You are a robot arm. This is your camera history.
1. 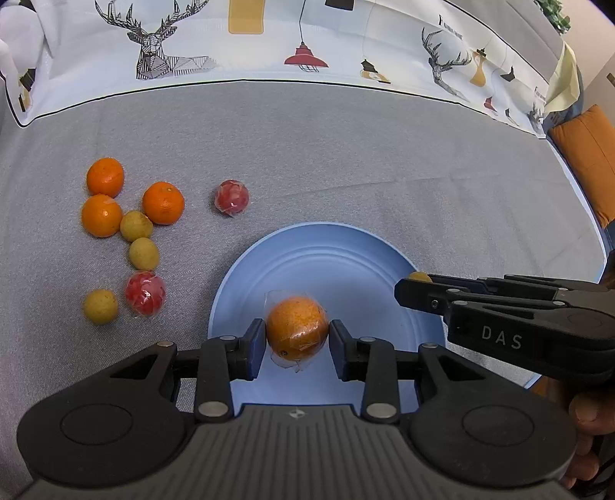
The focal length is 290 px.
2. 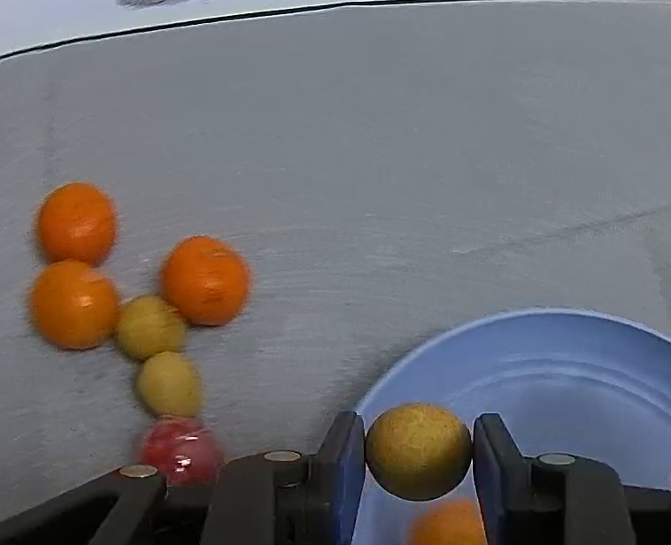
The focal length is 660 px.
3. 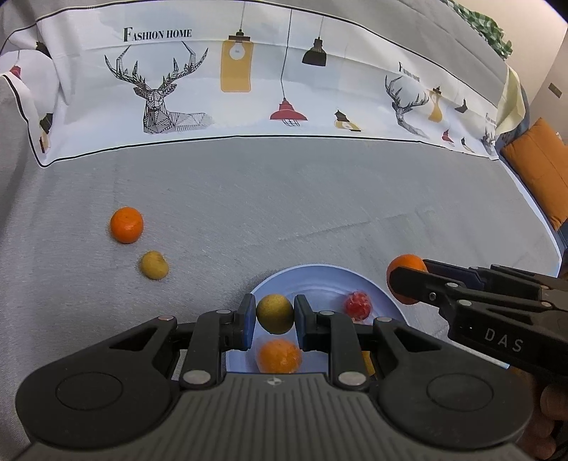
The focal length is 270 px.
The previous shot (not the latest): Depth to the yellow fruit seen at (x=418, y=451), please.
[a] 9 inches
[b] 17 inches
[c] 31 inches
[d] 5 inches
d
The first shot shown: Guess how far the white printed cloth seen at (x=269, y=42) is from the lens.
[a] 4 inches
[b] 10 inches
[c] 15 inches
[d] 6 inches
c
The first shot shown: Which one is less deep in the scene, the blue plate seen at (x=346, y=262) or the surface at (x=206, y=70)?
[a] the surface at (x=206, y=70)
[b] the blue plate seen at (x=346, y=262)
b
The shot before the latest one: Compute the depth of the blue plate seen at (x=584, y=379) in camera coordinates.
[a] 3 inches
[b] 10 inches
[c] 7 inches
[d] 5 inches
b
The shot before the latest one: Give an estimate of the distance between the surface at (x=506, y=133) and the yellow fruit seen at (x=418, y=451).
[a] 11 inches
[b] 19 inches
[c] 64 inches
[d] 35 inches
a
